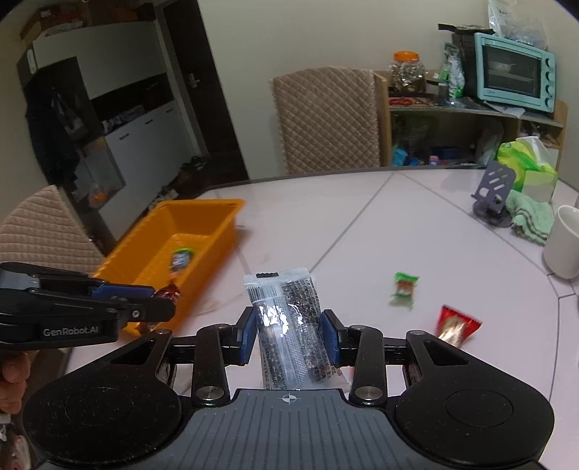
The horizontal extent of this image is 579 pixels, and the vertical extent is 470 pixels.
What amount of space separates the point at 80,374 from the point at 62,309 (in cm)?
7.7

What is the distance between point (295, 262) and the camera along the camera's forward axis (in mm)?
407

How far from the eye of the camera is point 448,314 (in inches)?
9.93

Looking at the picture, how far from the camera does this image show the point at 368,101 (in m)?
0.952

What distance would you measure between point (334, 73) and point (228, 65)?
0.581m

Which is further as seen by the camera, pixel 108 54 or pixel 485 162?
pixel 108 54

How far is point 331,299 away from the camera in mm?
341

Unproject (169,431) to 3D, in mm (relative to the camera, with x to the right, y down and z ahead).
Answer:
(-24, 36, 41)

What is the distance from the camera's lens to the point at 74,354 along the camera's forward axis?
33.8cm

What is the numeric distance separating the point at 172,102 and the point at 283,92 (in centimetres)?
224.6

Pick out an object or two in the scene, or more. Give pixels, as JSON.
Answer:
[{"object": "clear packet", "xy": [290, 325]}]

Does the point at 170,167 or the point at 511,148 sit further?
the point at 170,167

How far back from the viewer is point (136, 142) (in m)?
2.094

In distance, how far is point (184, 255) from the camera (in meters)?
0.436

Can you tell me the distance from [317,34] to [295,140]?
555 millimetres

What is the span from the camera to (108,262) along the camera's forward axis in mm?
404

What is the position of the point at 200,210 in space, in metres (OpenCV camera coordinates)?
(-0.165, -0.073, 0.480)

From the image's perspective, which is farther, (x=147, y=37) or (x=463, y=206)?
(x=147, y=37)
